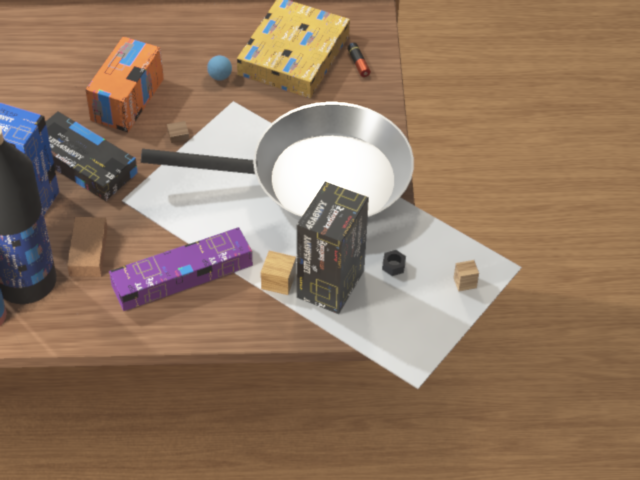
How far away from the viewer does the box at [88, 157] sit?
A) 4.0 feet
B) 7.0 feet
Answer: B
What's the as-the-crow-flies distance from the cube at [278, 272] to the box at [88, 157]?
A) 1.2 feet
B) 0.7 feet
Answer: A
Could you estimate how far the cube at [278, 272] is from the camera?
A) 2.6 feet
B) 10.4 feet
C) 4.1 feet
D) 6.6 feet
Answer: D
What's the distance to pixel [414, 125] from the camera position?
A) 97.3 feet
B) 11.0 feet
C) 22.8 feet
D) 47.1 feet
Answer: B
